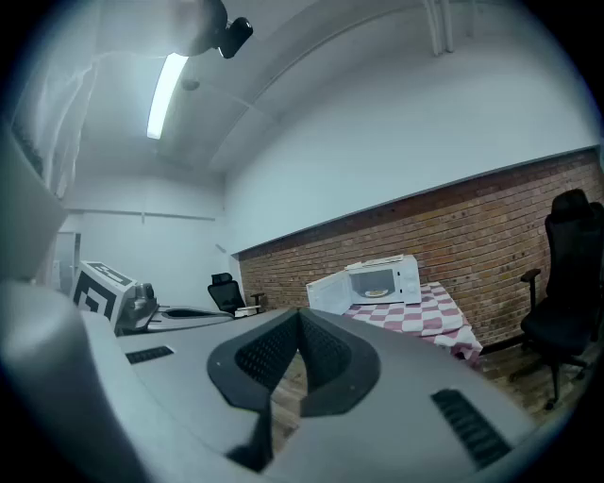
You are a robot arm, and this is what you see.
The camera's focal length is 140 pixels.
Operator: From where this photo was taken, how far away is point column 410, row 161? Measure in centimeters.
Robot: 84.0 cm
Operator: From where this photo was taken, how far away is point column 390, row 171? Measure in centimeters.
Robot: 93.5 cm
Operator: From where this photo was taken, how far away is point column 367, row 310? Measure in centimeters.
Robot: 75.2 cm
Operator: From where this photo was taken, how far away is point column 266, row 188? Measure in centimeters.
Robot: 183.0 cm
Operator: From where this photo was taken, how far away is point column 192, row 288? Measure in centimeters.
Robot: 192.2 cm
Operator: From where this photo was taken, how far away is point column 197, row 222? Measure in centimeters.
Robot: 222.8 cm
